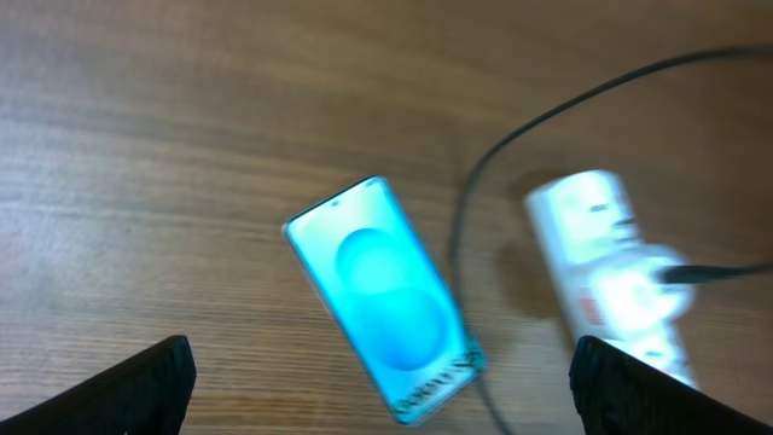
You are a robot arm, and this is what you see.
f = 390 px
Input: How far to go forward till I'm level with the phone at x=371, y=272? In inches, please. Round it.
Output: 5 in
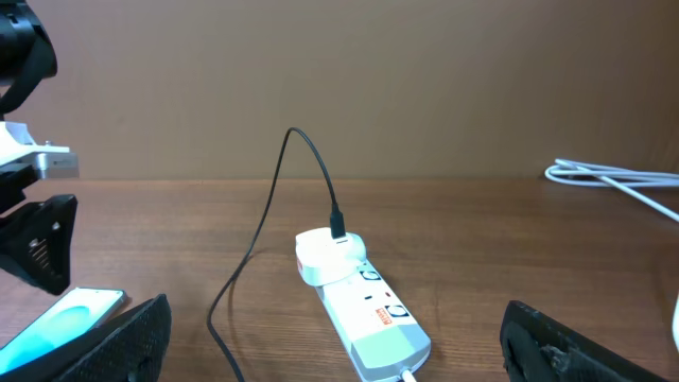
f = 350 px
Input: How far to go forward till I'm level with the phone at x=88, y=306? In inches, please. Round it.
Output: 8 in
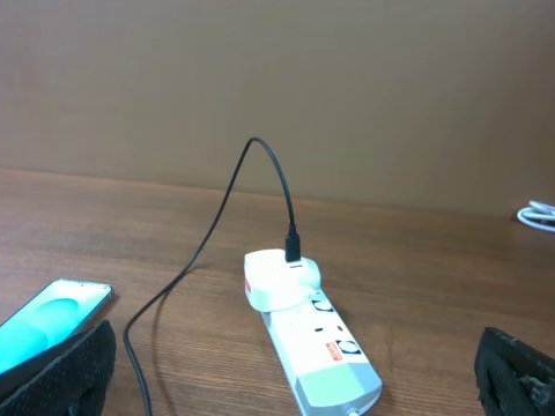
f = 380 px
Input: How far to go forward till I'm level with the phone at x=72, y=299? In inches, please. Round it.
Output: 9 in
